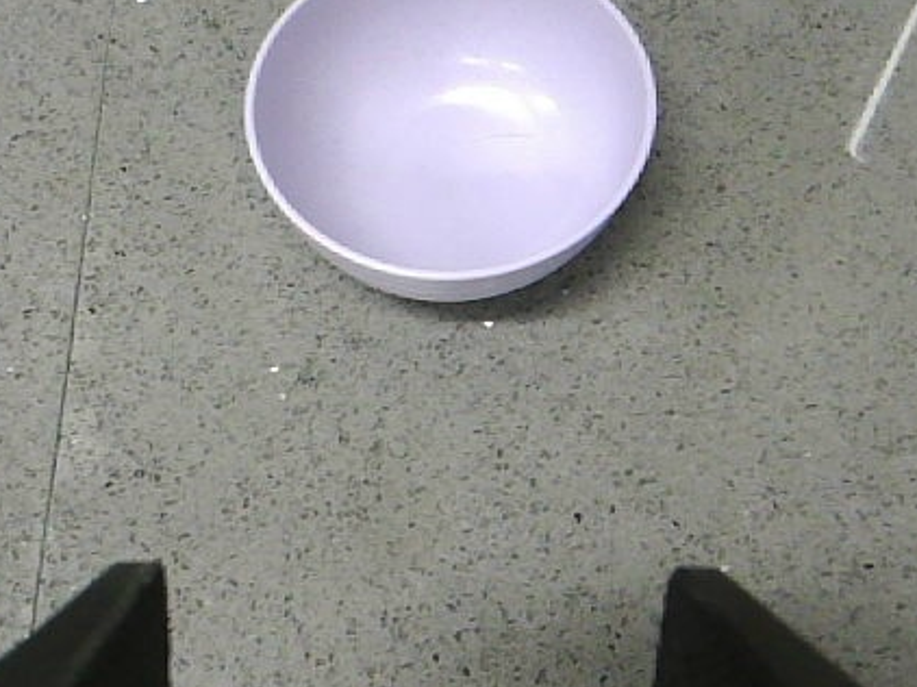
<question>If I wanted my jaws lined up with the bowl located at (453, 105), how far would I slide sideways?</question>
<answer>My estimate is 1.5 centimeters right.</answer>
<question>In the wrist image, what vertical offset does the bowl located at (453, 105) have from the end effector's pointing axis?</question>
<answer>Go 2.1 centimeters up.</answer>
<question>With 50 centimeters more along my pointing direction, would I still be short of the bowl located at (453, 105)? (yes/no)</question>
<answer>no</answer>
